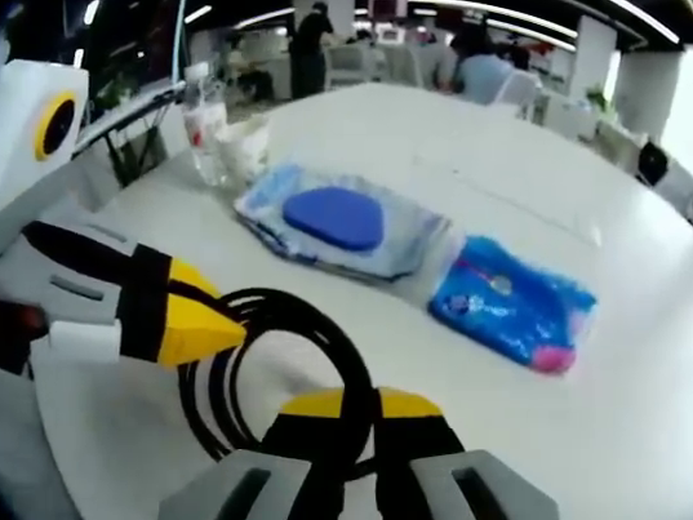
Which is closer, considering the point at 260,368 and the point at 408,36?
the point at 260,368

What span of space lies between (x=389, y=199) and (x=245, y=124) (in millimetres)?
212

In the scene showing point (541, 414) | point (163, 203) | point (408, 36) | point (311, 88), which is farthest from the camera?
point (311, 88)

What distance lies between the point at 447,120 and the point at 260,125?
445mm

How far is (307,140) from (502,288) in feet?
1.307

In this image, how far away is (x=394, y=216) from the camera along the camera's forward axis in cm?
26.9

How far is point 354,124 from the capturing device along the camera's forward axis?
50.5cm

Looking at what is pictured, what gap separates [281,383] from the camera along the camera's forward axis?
0.548ft

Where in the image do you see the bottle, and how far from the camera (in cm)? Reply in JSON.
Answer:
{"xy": [203, 123], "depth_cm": 28.4}

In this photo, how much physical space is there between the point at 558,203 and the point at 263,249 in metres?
0.409

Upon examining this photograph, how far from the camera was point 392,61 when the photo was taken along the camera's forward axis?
1.857 meters

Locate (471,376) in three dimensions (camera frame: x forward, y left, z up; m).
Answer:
(0.165, -0.087, -0.081)

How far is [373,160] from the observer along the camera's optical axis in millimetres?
382

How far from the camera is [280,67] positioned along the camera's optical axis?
3.049 metres

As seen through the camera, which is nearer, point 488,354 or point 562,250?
point 488,354

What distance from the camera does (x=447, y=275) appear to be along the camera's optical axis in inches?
8.07

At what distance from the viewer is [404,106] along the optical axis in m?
0.620

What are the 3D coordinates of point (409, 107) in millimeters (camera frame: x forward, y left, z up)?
(608, -157, 389)
